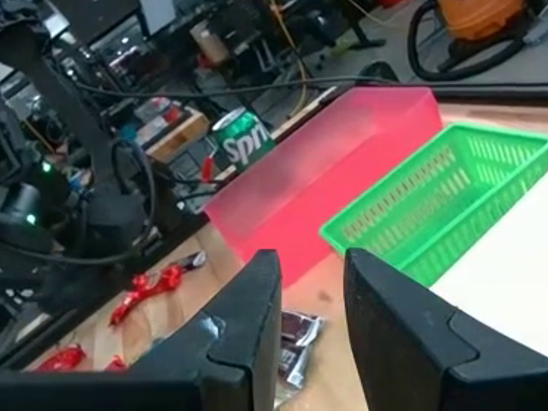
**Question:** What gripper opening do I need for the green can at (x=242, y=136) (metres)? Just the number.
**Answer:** 0.06

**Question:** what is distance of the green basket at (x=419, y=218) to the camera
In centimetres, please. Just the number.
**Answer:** 41

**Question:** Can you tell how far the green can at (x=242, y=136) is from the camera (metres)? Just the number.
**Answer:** 0.63

